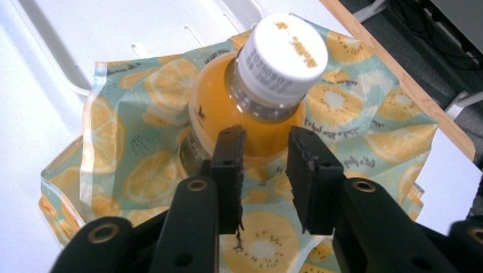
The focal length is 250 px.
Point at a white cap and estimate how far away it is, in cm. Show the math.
Position in the image: (283, 58)
Endpoints: (258, 96), (307, 23)
Size in the image = √((307 − 258)² + (96 − 23)²) = 88 px
True size ≈ 2.9 cm
Depth = focal length × true size / size in the image = 250 × 2.9 / 88 = 8.2 cm
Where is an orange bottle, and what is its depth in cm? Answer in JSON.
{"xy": [254, 83], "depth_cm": 8.3}
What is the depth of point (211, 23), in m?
0.290
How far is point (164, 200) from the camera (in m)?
0.206
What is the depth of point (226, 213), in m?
0.077
